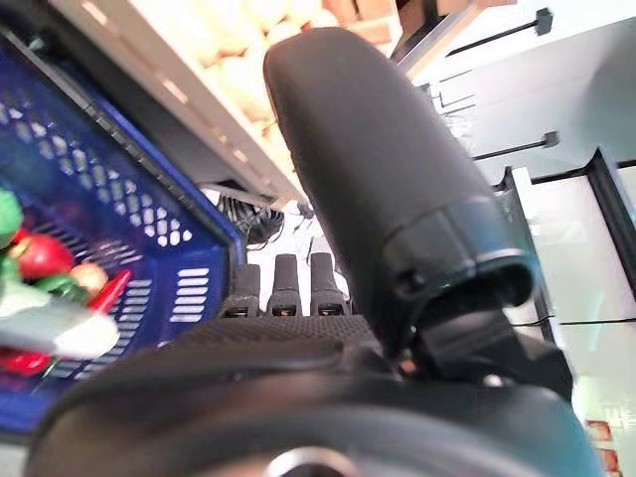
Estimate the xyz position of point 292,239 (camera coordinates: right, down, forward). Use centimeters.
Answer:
(-6.5, 2.0, 93.8)

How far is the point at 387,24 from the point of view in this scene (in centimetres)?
37.0

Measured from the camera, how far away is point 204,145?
37.2 cm

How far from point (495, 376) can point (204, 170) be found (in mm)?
420

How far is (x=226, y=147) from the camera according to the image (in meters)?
0.345

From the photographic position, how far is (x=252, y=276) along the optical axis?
137 mm

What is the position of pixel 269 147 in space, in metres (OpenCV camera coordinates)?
(-0.045, -0.089, 0.311)

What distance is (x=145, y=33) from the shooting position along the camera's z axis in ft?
0.734

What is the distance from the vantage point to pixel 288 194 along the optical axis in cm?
38.9

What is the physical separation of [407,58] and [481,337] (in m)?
0.427

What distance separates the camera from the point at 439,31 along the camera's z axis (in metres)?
0.384

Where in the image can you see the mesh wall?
(108, 210)

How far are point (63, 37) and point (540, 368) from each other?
40.6 cm

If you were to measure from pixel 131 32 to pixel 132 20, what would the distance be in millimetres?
17

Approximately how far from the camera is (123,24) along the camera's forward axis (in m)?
0.229
